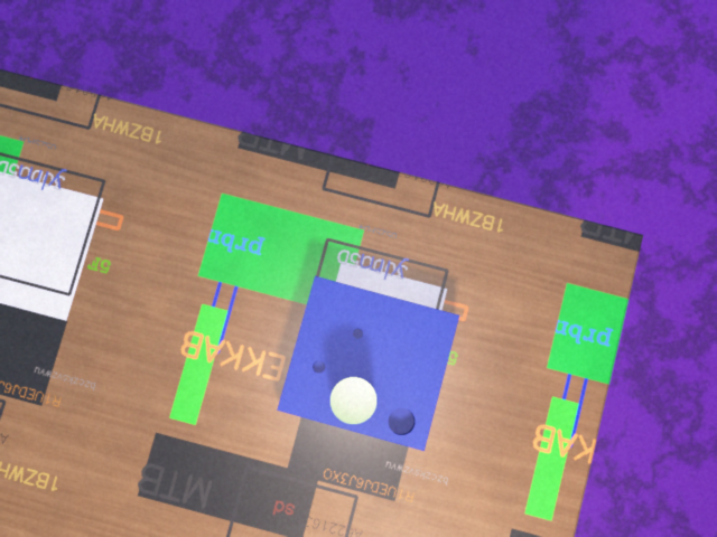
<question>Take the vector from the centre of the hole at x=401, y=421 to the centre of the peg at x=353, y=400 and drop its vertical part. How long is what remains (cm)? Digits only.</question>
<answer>4.4</answer>
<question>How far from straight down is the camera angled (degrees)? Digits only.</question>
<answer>7</answer>
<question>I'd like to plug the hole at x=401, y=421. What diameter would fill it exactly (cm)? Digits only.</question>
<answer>2.3</answer>
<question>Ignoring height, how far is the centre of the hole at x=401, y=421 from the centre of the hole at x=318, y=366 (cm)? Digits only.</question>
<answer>8.3</answer>
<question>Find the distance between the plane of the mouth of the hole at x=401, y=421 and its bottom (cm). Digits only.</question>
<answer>2.0</answer>
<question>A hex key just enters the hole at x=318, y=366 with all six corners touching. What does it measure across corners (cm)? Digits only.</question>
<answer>1.1</answer>
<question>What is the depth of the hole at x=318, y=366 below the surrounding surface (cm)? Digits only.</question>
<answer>0.8</answer>
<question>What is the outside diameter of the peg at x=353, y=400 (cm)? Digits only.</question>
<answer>3.6</answer>
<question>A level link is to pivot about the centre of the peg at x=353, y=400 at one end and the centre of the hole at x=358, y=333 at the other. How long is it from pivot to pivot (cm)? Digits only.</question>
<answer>5.6</answer>
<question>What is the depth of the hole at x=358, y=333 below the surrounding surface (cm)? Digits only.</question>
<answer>0.6</answer>
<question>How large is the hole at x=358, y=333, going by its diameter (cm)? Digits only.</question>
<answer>0.9</answer>
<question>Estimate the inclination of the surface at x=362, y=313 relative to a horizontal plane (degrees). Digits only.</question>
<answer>0</answer>
